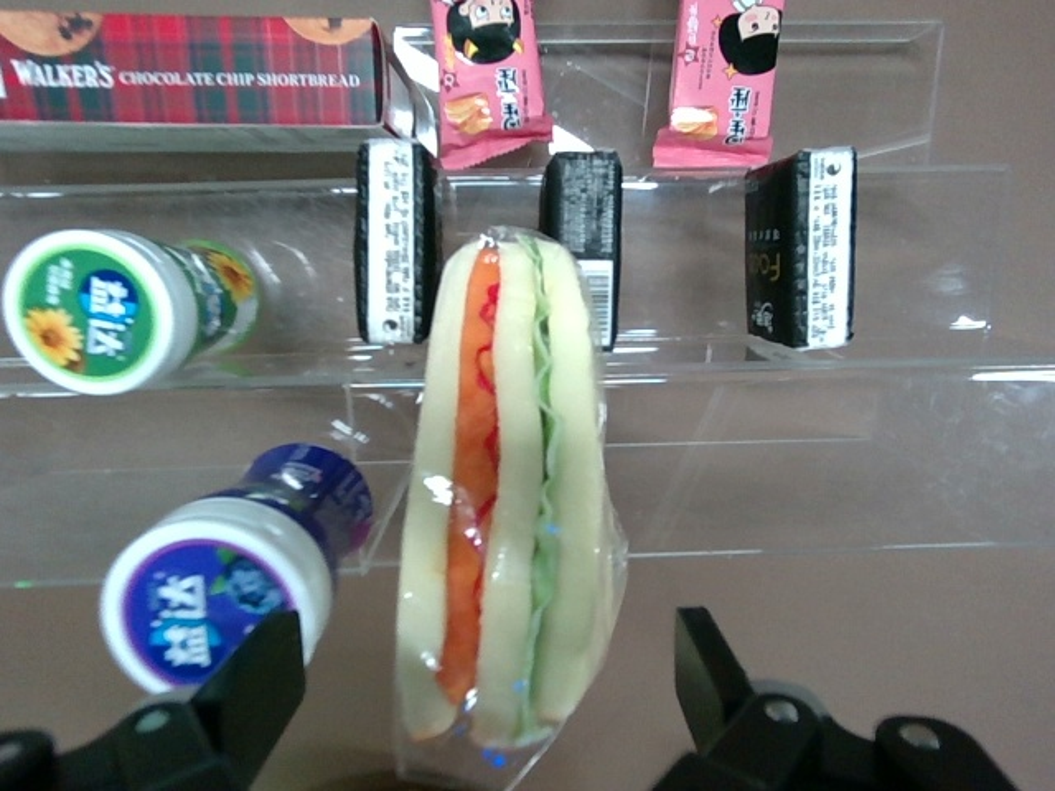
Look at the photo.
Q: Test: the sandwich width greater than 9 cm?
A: Nope
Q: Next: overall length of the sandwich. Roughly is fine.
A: 15 cm
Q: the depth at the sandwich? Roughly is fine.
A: 16 cm
